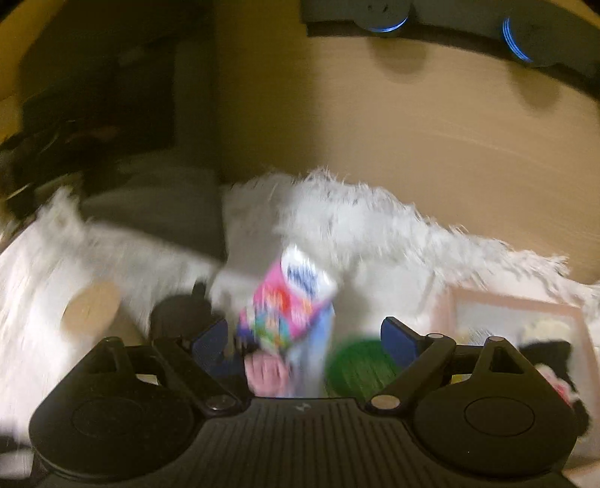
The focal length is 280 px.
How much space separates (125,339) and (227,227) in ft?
0.585

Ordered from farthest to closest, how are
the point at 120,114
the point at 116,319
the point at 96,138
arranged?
the point at 96,138 → the point at 120,114 → the point at 116,319

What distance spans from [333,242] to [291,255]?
8.8 centimetres

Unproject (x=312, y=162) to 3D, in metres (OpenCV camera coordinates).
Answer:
(0.013, -0.111, 0.318)

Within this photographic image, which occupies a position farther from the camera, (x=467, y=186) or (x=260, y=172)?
(x=260, y=172)

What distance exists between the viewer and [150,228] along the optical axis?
30.5cm

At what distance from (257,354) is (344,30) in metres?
0.339

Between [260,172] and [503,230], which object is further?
[260,172]

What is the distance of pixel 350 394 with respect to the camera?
0.543 feet

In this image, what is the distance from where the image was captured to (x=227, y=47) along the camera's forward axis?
27.5 centimetres

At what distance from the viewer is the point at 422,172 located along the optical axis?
276 millimetres

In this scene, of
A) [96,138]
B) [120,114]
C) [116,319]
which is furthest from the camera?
[96,138]

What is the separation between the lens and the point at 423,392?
0.063 m

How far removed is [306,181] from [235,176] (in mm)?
109

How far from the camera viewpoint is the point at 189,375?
66 mm

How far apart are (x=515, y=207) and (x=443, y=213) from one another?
0.091 m

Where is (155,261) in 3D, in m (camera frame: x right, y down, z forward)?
(-0.211, 0.008, 0.364)

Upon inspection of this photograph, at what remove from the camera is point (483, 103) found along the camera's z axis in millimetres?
208

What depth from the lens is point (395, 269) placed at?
0.931ft

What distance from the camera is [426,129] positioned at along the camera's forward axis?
0.823 feet

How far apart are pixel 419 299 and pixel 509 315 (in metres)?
0.111

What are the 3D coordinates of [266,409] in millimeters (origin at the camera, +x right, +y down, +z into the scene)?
(-8, 34, 55)
